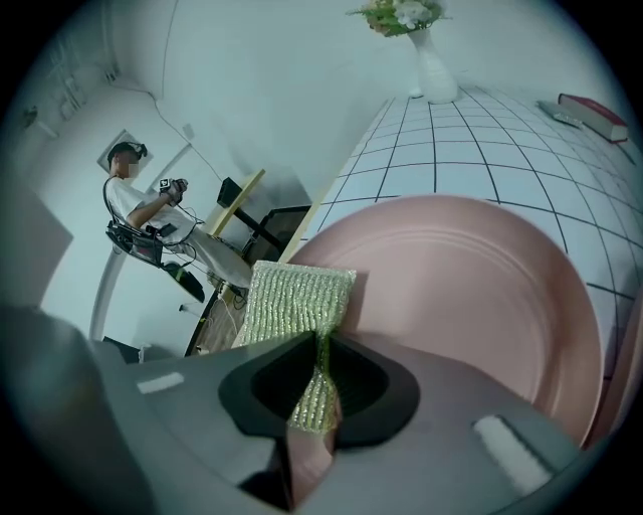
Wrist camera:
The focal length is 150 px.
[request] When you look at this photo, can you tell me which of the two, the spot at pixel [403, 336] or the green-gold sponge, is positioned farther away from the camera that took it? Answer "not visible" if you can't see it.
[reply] green-gold sponge
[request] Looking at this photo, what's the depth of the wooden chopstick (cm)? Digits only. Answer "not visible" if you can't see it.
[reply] not visible
